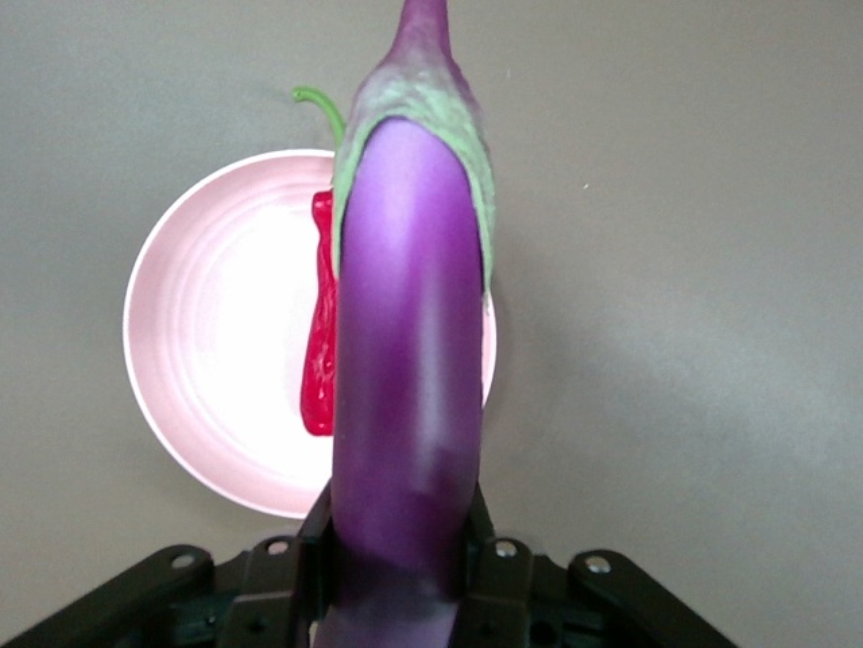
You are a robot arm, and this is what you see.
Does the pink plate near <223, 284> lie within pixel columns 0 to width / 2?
Yes

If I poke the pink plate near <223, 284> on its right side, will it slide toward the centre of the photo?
No

